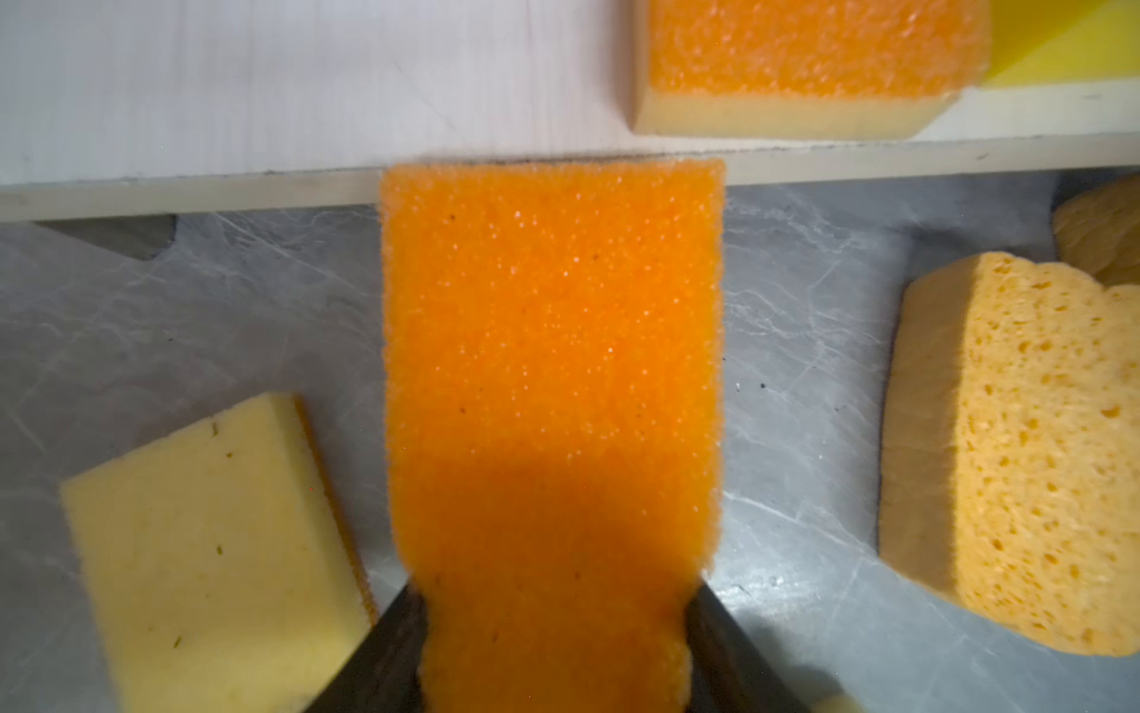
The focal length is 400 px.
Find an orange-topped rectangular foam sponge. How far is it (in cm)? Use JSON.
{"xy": [552, 271], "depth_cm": 8.0}
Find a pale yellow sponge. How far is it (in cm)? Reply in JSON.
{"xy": [231, 600], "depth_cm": 12.3}
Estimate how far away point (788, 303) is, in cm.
16.3
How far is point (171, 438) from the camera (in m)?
0.13
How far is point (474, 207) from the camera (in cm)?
8.0
